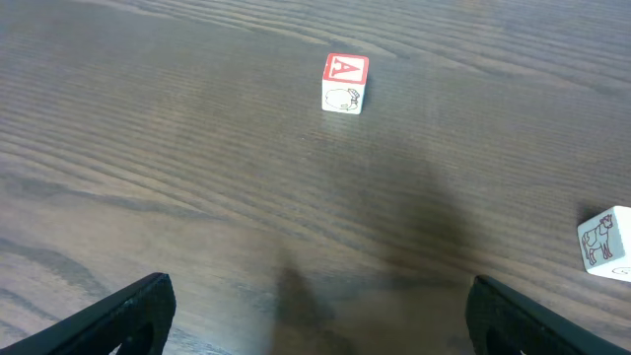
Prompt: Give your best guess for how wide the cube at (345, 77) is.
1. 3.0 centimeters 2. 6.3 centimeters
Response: 1

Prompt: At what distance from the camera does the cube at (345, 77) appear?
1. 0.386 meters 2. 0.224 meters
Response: 2

